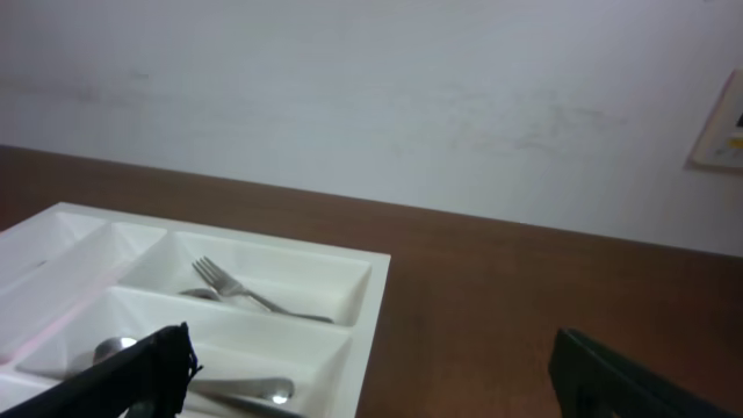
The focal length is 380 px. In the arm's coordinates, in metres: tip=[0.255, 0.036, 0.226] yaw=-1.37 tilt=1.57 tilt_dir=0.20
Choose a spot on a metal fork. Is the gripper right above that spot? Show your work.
Metal fork: at (215, 276)
Spot straight below the gripper: below the image
Error right in the image ≈ -0.186 m
Error up in the image ≈ 0.303 m
Image right, in the arm's axes = (cos(yaw), sin(yaw)) = (cos(-1.37), sin(-1.37)) = (0.199, -0.980)
Image up, in the arm's axes = (-sin(yaw), cos(yaw)) = (0.980, 0.199)
Move = error right * image right + error up * image up = -0.186 * (0.199, -0.980) + 0.303 * (0.980, 0.199) = (0.260, 0.243) m
Goal = tip + move = (0.255, 0.036) + (0.260, 0.243) = (0.515, 0.279) m
Length of the move = sqrt(0.260^2 + 0.243^2) = 0.356 m
Lined up (within 0.02 m)? 0.356 >= 0.02, so no
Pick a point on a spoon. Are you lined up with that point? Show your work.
Spoon: at (272, 389)
Spot straight below the gripper: below the image
Error right in the image ≈ -0.083 m
Error up in the image ≈ 0.156 m
Image right, in the arm's axes = (cos(yaw), sin(yaw)) = (cos(-1.37), sin(-1.37)) = (0.199, -0.980)
Image up, in the arm's axes = (-sin(yaw), cos(yaw)) = (0.980, 0.199)
Move = error right * image right + error up * image up = -0.083 * (0.199, -0.980) + 0.156 * (0.980, 0.199) = (0.136, 0.112) m
Goal = tip + move = (0.255, 0.036) + (0.136, 0.112) = (0.391, 0.148) m
Length of the move = sqrt(0.136^2 + 0.112^2) = 0.176 m
Lined up (within 0.02 m)? 0.176 >= 0.02, so no
